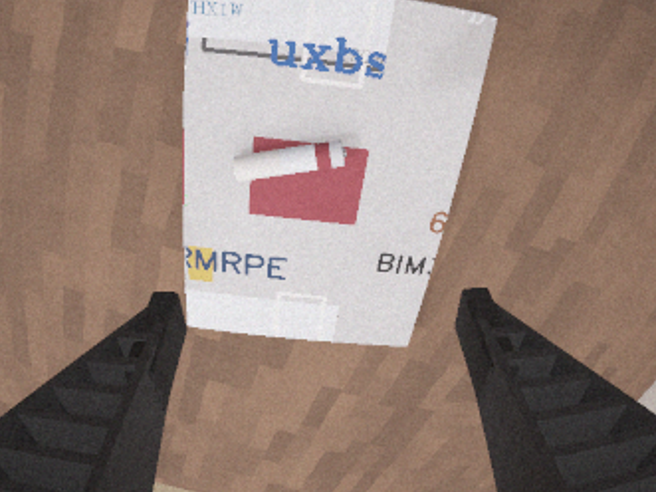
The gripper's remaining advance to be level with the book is 100 millimetres.
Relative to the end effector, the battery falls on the left.
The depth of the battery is 191 millimetres.
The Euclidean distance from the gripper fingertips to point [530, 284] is 178 millimetres.
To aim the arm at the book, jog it 1 millimetre left and 21 millimetres up.
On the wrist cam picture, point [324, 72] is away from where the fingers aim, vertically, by 29 millimetres up.
